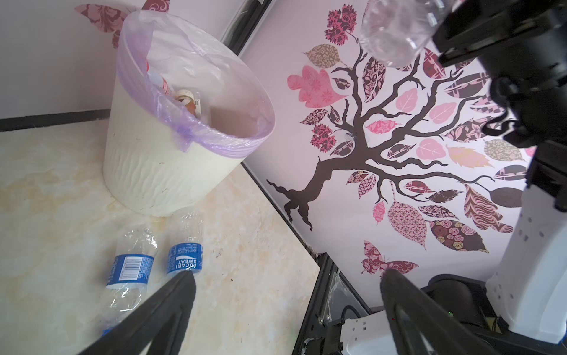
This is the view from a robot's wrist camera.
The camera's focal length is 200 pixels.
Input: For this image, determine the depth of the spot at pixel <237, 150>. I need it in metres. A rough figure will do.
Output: approximately 0.31 metres
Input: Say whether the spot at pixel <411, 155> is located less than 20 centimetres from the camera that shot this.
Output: no
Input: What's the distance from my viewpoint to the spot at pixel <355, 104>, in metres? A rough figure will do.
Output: approximately 0.57 metres
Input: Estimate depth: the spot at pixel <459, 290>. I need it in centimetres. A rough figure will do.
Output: approximately 31 centimetres
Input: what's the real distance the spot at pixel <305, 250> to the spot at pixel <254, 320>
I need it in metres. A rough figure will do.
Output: approximately 0.29 metres
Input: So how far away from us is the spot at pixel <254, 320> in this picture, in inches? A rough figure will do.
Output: approximately 18 inches
